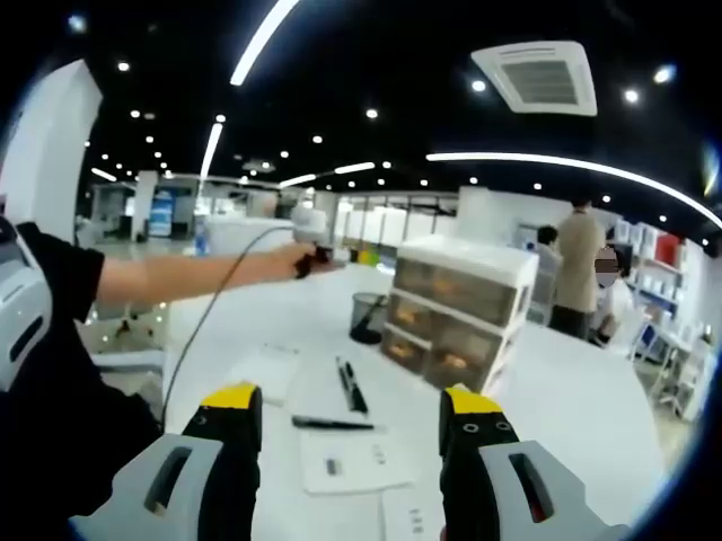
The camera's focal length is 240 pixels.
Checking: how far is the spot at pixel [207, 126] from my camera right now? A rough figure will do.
approx. 10 feet
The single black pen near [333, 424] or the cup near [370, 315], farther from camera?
the cup
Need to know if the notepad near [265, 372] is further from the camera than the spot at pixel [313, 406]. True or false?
true
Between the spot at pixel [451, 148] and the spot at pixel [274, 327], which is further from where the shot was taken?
the spot at pixel [451, 148]
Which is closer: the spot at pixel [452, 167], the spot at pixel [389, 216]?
the spot at pixel [452, 167]
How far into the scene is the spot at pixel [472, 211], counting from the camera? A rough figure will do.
approx. 15 feet
